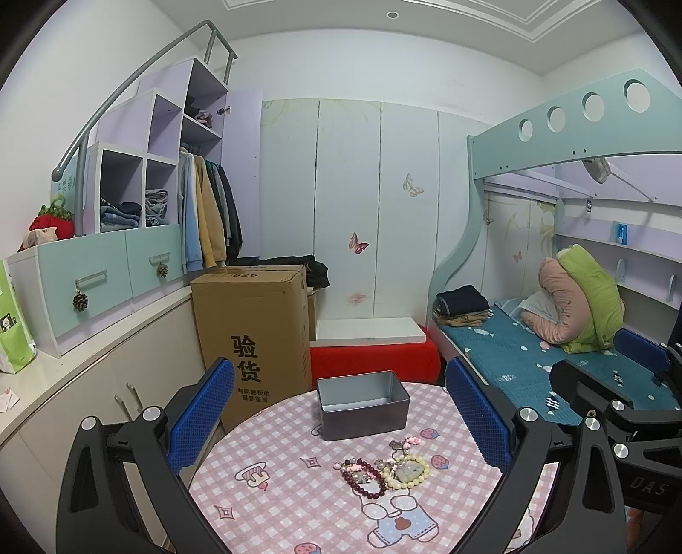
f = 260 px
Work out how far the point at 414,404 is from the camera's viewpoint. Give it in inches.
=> About 18.5 in.
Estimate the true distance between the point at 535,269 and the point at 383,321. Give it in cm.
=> About 134.2 cm.
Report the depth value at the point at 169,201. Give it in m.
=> About 0.981 m.
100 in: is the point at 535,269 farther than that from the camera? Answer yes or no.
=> No.
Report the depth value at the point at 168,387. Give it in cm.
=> About 75.8 cm.
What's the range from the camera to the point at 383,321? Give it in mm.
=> About 1750 mm.
